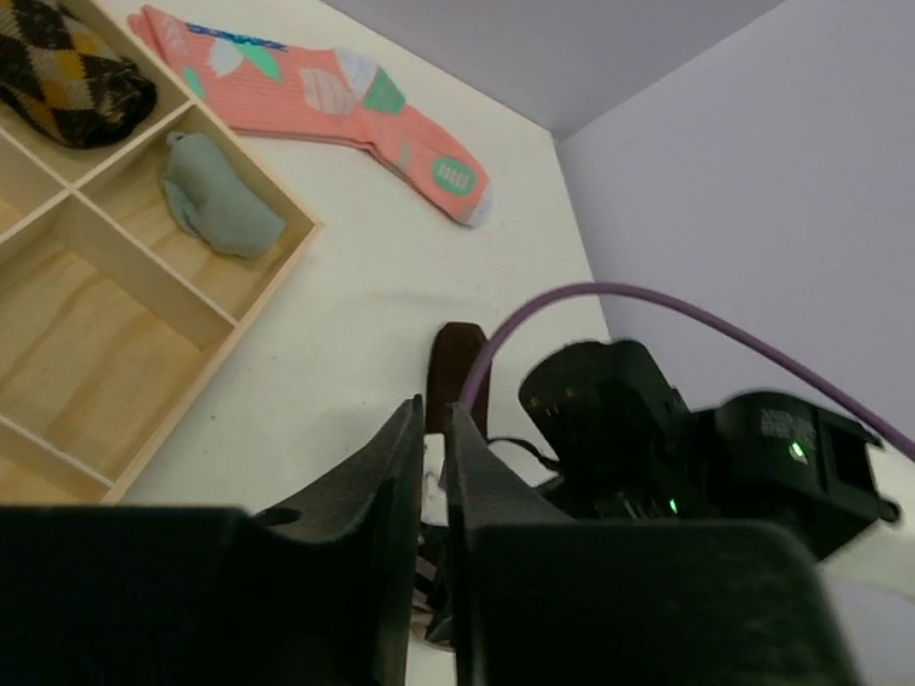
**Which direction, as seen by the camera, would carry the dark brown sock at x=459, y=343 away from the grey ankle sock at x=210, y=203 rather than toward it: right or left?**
Right.

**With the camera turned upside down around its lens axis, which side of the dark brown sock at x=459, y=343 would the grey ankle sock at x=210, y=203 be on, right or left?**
Right.

